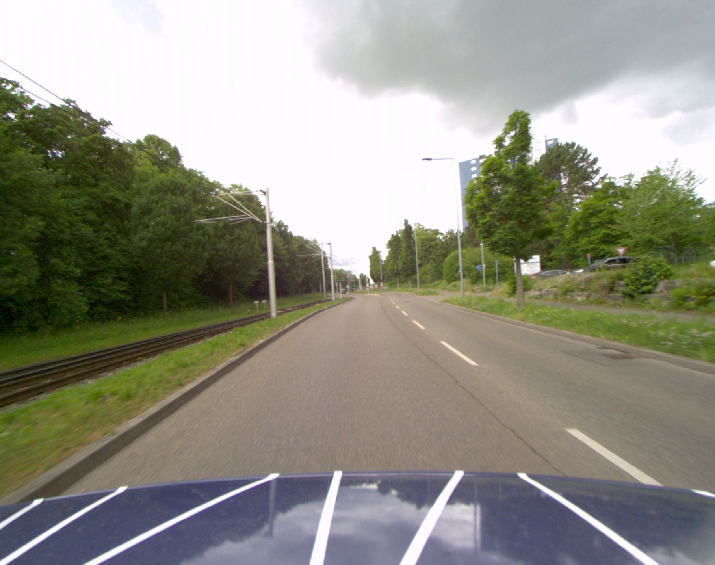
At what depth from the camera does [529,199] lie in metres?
14.6

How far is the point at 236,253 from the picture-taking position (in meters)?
32.6

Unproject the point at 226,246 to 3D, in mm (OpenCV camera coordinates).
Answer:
(-12257, -3322, 32541)

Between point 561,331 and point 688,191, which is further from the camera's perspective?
point 688,191

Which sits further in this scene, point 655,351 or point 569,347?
point 569,347

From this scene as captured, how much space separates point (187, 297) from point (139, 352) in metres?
21.6

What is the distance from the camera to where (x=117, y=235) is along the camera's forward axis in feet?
74.7

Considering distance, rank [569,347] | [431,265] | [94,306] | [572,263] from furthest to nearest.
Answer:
[431,265] > [572,263] > [94,306] > [569,347]

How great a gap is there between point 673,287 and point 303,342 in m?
12.9

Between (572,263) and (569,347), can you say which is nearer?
(569,347)

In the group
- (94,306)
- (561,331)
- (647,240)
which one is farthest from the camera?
(647,240)

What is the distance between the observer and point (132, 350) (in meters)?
12.0

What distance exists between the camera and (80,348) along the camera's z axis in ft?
43.9

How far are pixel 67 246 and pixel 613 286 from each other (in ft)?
88.5

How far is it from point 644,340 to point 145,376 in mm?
10401

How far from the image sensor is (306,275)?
6406 cm

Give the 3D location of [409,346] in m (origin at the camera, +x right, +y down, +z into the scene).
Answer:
(1.40, 1.79, 9.98)

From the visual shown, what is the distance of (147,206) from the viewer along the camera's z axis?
22.2 metres

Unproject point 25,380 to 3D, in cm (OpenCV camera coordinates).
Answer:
(-852, 250, 864)

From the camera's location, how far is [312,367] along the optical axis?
7482 mm

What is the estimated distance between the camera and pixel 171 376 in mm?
6104

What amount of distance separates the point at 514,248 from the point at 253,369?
453 inches

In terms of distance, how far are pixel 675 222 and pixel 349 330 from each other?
3977 centimetres
